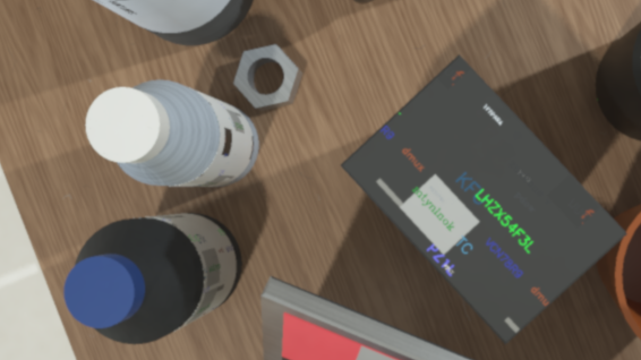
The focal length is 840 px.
Now find how far pixel (x=398, y=138) is from the bottle @ (x=172, y=135). Give it in millimetres. No need to be exact. -> 105
How long would a straight line from pixel (x=184, y=231) to pixel (x=441, y=163) be, in millimetres? No need to be exact. -> 155
Depth-wise, pixel (x=441, y=163) or the bottle @ (x=172, y=135): which comes first? -> pixel (x=441, y=163)
